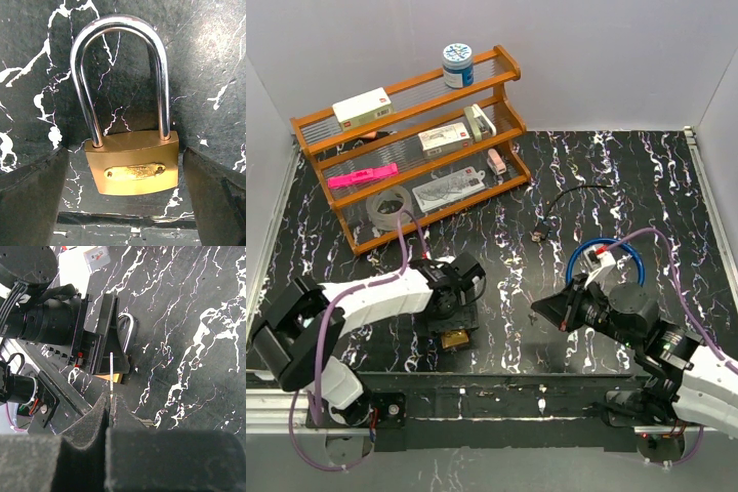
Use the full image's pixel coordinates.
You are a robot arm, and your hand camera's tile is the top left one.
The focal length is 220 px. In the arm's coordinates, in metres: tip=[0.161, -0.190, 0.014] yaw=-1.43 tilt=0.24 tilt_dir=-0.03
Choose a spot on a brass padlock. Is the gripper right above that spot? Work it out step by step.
Brass padlock: at (132, 162)
Spot straight below the gripper: (124, 151)
Error right in the image: about 0.005 m
Error up in the image: about 0.005 m (measured parallel to the ground, though from here the point appears below the landing spot)
Image right, in the arm's axes = (cos(yaw), sin(yaw)) = (cos(-1.43), sin(-1.43)) = (0.140, -0.990)
Image up, in the arm's axes = (-sin(yaw), cos(yaw)) = (0.990, 0.140)
Move = error right * image right + error up * image up = 0.005 * (0.140, -0.990) + 0.005 * (0.990, 0.140) = (0.006, -0.004) m
Goal = tip + move = (0.161, -0.190) + (0.006, -0.004) = (0.167, -0.194) m
Distance to move = sqrt(0.006^2 + (-0.004)^2) = 0.007 m
Lined up (within 0.02 m)? 0.007 < 0.02, so yes
